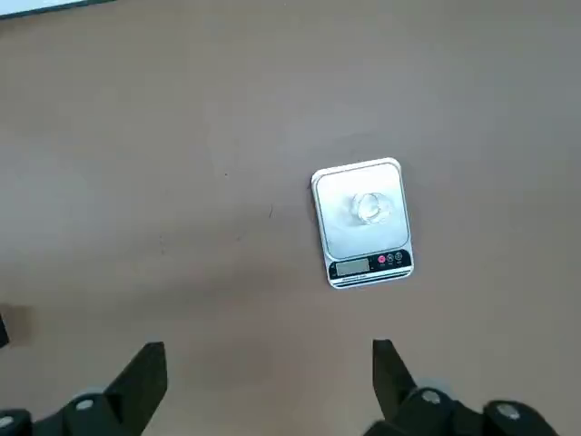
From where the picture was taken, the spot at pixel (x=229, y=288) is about 24.1 inches away.
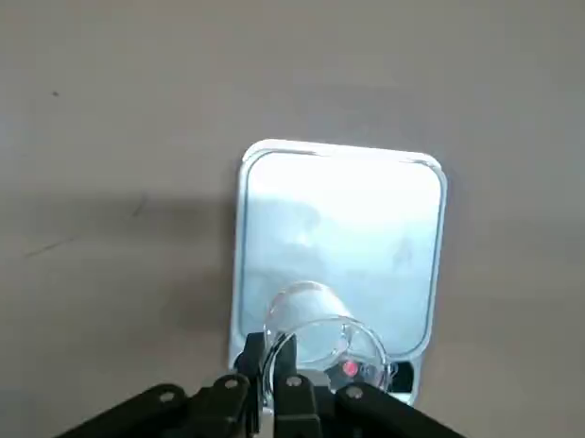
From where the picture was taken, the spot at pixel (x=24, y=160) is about 10.4 inches away.
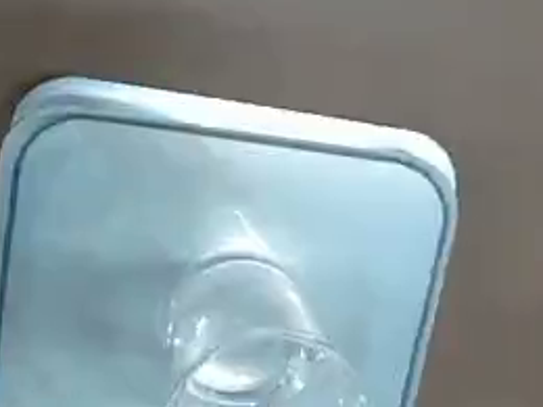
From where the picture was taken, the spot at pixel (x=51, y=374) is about 9.9 inches away.
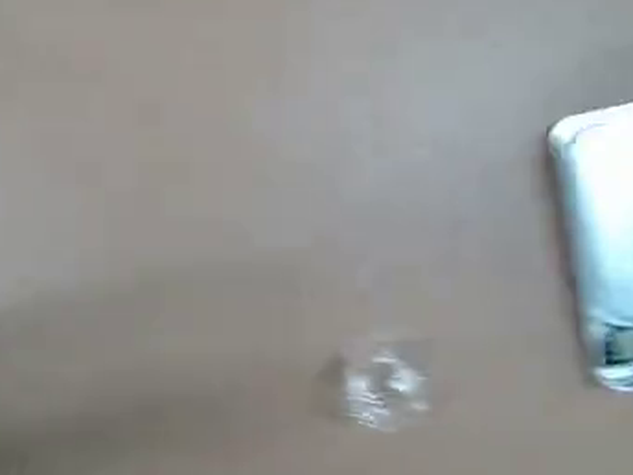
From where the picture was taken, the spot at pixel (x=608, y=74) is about 20.9 inches away.
